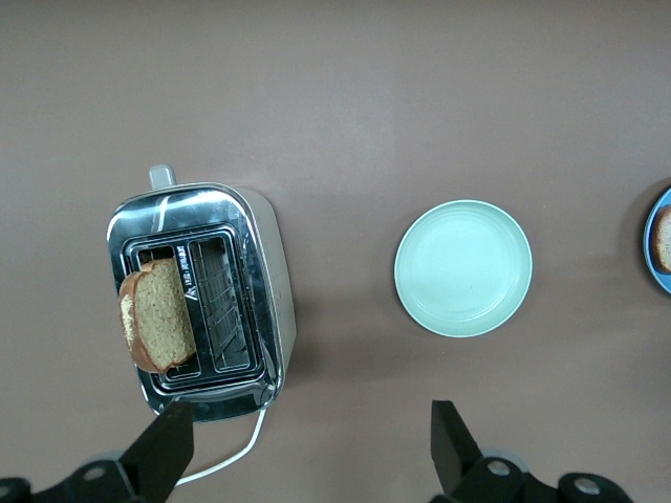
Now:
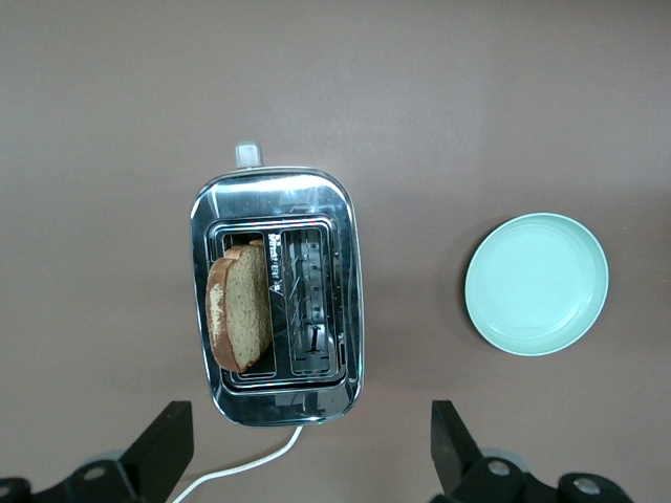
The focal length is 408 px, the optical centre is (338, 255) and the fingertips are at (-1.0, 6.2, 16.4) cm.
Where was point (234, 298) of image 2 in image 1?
[147, 306]
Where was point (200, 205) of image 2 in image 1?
[114, 227]
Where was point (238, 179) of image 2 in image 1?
[144, 200]
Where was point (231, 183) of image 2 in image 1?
[138, 205]
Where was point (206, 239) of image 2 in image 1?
[122, 256]
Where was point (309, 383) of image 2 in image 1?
[232, 378]
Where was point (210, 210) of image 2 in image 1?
[123, 230]
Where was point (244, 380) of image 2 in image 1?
[173, 382]
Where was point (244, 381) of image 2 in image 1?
[173, 383]
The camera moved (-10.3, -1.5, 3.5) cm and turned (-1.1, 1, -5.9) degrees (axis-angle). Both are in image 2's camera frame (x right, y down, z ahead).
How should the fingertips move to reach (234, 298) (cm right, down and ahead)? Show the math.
In image 1: (147, 306)
Lens distortion: small
Corrected for the turn = (147, 306) rotated by (1.1, -1, 5.9) degrees = (135, 278)
Disparity in x = 135 - 234 = -99 px
Pixels from centre = 135 - 338 = -203 px
Depth = (focal length * move right - pixels from centre * move ahead) / disparity = (408 * (-10.3) - (-203) * 3.5) / (-99) = (-4202.4 - (-710.5)) / (-99) = -3491.9 / (-99) = 35.3 cm
Right of the camera = (x - centre x) * depth / focal length = (234 - 338) * 35.3 / 408 = -9.0 cm
Down from the camera = (y - centre y) * depth / focal length = (298 - 255) * 35.3 / 408 = 3.7 cm
Offset = (right, down, depth) - fingertips = (-9.0, 3.7, 35.3) - (-1.0, 6.2, 16.4) = (-8.0, -2.5, 18.9) cm
Between the fingers? no
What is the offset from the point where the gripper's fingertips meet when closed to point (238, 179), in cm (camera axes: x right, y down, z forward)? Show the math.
In image 1: (144, 200)
Lens distortion: small
Corrected for the turn = (144, 200) rotated by (1.1, -1, 5.9) degrees = (142, 171)
Disparity in x = 142 - 238 = -96 px
Pixels from centre = 142 - 338 = -196 px
Depth = (focal length * move right - pixels from centre * move ahead) / disparity = (408 * (-10.3) - (-196) * 3.5) / (-96) = (-4202.4 - (-686)) / (-96) = -3516.4 / (-96) = 36.6 cm
Right of the camera = (x - centre x) * depth / focal length = (238 - 338) * 36.6 / 408 = -9.0 cm
Down from the camera = (y - centre y) * depth / focal length = (179 - 255) * 36.6 / 408 = -6.8 cm
Offset = (right, down, depth) - fingertips = (-9.0, -6.8, 36.6) - (-1.0, 6.2, 16.4) = (-8.0, -13.0, 20.2) cm
Between the fingers? no
